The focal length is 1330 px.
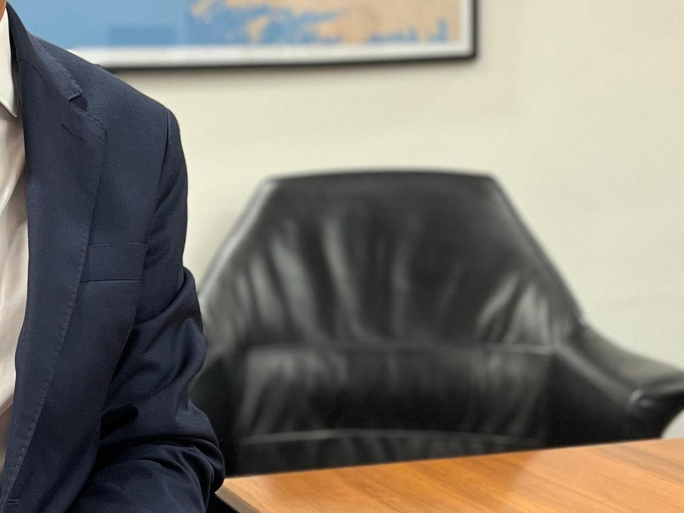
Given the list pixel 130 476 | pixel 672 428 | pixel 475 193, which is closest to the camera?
pixel 130 476

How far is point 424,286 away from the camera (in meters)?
2.73

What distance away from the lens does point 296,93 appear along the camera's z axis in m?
2.91

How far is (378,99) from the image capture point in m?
2.99

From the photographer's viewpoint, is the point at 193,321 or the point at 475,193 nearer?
the point at 193,321

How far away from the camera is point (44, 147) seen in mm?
1376

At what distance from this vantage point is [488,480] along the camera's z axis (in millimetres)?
1584

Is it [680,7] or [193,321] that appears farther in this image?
[680,7]

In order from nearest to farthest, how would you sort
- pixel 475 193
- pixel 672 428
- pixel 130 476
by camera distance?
pixel 130 476 < pixel 475 193 < pixel 672 428

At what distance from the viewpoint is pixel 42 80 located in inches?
55.5

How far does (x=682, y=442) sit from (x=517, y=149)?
1.44 meters

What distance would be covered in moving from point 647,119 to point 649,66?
126 mm

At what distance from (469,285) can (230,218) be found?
53 centimetres

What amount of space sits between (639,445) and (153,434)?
0.65 metres

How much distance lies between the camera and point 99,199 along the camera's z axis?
1408 millimetres

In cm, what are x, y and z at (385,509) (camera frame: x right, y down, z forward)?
(4, 27, 147)

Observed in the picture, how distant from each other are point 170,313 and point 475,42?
1.74m

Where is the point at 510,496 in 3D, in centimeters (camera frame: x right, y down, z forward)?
(18, 26, 152)

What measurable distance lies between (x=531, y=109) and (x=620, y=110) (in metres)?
0.23

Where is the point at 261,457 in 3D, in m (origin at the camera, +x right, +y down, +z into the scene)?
(-0.16, 0.38, 2.58)

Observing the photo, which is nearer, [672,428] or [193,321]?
[193,321]

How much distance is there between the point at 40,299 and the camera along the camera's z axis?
132cm

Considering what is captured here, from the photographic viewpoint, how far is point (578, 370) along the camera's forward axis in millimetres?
2548
